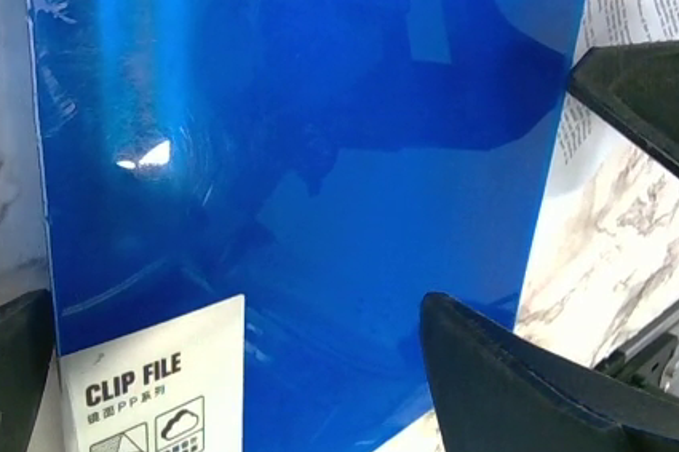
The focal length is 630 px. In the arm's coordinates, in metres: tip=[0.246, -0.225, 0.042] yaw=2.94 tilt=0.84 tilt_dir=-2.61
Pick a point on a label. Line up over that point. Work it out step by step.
Label: pixel (152, 395)
Spot straight below the gripper: (171, 270)
Gap right in the picture ≈ -0.009 m
Gap up in the picture ≈ -0.037 m
Picture right, in the arm's axes = (cos(yaw), sin(yaw)) = (cos(2.94), sin(2.94)) = (-0.980, 0.200)
Picture up, in the arm's axes = (-sin(yaw), cos(yaw)) = (-0.200, -0.980)
Move = gap right × picture right + gap up × picture up = -0.009 × (-0.980, 0.200) + (-0.037) × (-0.200, -0.980) = (0.016, 0.034) m
Goal = tip + move = (0.246, -0.225) + (0.016, 0.034) = (0.262, -0.191) m
Length of the move = √(0.016² + 0.034²) = 0.038 m
Lined up to begin with (within 0.02 m)? 0.038 ≥ 0.02, so no
